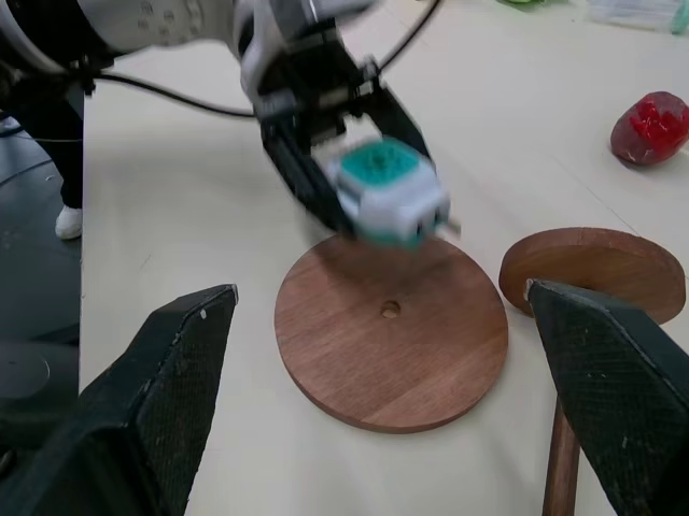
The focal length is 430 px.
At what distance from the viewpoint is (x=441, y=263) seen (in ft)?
0.925

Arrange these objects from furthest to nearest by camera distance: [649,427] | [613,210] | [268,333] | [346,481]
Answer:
[613,210]
[268,333]
[346,481]
[649,427]

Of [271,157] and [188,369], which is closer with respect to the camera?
[188,369]

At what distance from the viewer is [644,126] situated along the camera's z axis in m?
0.356

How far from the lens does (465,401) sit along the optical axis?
224 mm

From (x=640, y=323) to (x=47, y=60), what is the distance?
32.8 cm

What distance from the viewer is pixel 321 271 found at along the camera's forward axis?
0.277 meters

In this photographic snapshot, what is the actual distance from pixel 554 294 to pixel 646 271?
0.469 feet

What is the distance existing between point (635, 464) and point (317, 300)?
0.677 ft

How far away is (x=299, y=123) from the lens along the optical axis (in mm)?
228

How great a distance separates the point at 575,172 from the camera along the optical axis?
361 mm

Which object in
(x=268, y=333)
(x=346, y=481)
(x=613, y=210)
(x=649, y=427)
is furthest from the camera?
(x=613, y=210)

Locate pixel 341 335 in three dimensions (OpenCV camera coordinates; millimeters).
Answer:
(1, 45, 248)

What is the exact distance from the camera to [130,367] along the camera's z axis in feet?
0.209

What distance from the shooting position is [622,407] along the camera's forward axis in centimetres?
6.9

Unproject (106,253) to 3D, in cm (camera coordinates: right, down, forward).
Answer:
(-16.6, -0.4, 30.1)

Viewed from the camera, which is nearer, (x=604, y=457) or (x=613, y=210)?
(x=604, y=457)

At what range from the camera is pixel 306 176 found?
0.216 m

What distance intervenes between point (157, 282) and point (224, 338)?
214mm

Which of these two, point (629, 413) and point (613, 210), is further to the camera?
point (613, 210)

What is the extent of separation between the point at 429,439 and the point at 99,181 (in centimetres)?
31.7

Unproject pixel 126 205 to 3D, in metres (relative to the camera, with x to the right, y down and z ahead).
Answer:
(-0.166, -0.042, 0.330)

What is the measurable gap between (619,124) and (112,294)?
0.435 m
